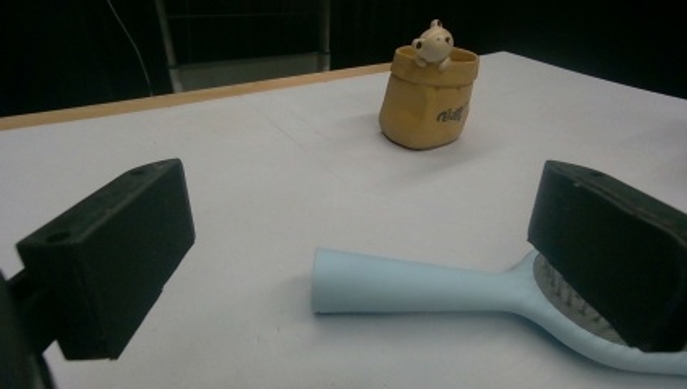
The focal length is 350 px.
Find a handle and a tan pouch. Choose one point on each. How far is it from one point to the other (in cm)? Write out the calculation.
Handle: at (363, 282), depth: about 16.2 cm
Tan pouch: at (425, 106), depth: about 29.8 cm
Gap across the image: about 13.1 cm
Depth gap = 29.8 - 16.2 = 13.6 cm
Total distance = sqrt(gap across the image^2 + depth gap^2) = sqrt(13.1^2 + 13.6^2) = 18.9 cm
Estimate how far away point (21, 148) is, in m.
0.29
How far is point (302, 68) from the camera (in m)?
1.87
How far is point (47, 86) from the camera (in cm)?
137.7
